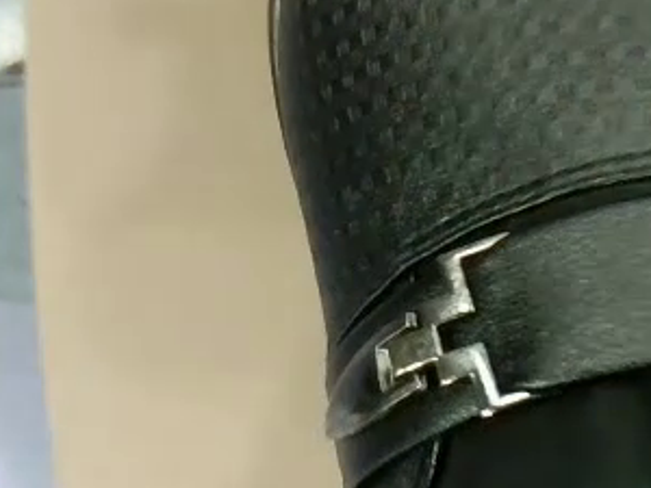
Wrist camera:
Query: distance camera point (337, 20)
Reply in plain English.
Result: Relative to the camera, point (337, 20) sits at a depth of 5.0 inches.
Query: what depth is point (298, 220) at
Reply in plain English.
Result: The distance from the camera to point (298, 220) is 14.9 inches.
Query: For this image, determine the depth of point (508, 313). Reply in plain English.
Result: Point (508, 313) appears at a camera distance of 3.9 inches.
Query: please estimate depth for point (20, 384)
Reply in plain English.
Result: Seen from the camera, point (20, 384) lies at a depth of 54.1 inches.
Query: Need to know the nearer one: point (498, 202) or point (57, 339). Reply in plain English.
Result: Of point (498, 202) and point (57, 339), the camera is closer to point (498, 202).
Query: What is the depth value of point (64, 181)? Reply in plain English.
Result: Point (64, 181) lies at roughly 14.6 inches from the camera.
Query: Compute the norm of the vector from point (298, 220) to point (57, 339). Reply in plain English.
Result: As the crow flies, point (298, 220) to point (57, 339) is 5.6 inches.
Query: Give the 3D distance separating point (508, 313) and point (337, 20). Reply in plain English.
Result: The segment joining point (508, 313) and point (337, 20) has a length of 2.3 inches.
